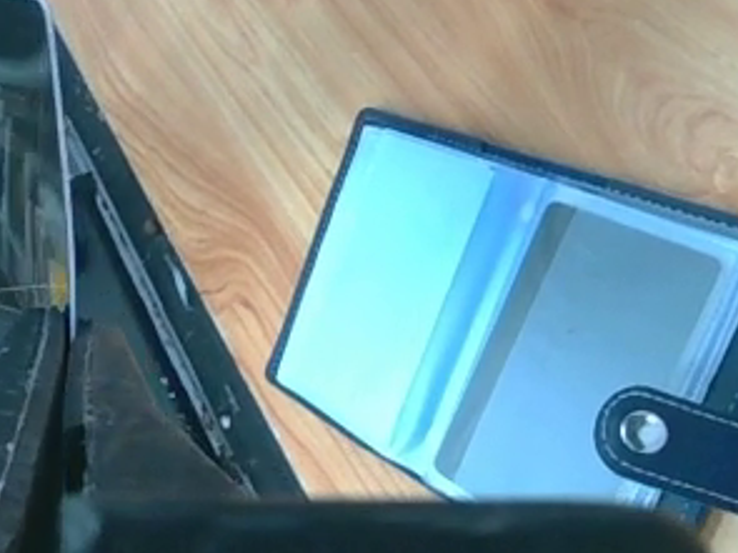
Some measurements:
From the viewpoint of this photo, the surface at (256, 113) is 43.0 cm away.
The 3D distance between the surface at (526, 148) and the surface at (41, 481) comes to 26.9 cm.
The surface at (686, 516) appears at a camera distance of 28.6 cm.
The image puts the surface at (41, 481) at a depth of 8.9 cm.
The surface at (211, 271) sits 42.9 cm from the camera.
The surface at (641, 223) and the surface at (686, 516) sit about 7.4 cm from each other.
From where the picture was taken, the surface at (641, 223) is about 30.5 cm away.
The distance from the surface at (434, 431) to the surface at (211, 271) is 13.4 cm.
